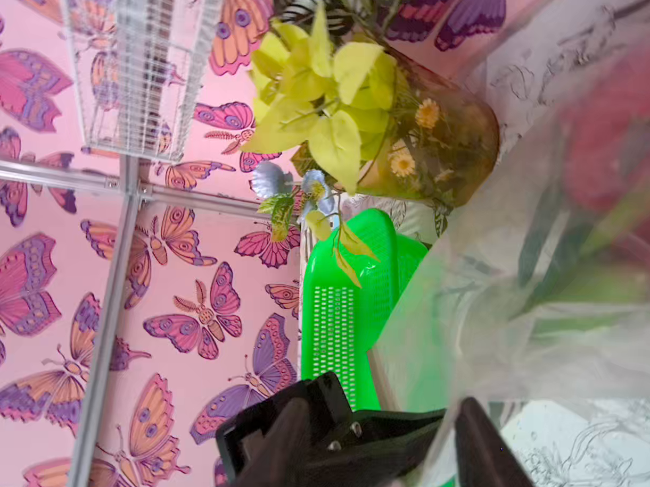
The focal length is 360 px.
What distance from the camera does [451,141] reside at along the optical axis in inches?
14.77

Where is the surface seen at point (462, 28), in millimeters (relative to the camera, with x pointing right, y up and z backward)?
(185, 269, -441)

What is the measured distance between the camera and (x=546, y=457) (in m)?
0.322

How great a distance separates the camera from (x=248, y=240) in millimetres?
1019

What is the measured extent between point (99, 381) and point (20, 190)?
40.4 cm

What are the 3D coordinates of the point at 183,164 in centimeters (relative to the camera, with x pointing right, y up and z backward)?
(-29.6, 16.4, -82.4)

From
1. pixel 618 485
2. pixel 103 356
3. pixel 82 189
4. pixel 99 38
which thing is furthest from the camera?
pixel 82 189

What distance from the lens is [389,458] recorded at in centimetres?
14.6

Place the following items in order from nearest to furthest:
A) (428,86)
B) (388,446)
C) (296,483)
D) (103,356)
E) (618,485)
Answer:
(296,483)
(388,446)
(618,485)
(428,86)
(103,356)

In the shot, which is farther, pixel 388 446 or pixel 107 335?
pixel 107 335

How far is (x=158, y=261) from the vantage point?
91.9cm

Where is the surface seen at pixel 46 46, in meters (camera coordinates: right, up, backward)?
(-0.369, 0.251, -0.532)

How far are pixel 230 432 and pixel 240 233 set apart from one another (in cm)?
86.6

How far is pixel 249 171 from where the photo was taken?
854 millimetres

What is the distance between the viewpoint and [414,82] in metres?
0.354

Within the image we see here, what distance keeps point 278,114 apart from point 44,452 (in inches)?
31.58

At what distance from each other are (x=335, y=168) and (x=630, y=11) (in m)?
0.306

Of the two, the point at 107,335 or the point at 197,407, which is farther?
the point at 197,407

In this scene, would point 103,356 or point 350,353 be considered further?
point 103,356

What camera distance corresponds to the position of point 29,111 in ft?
2.217

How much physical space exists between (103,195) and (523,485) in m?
1.000

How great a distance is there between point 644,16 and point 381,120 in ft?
0.819

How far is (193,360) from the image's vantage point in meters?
0.902
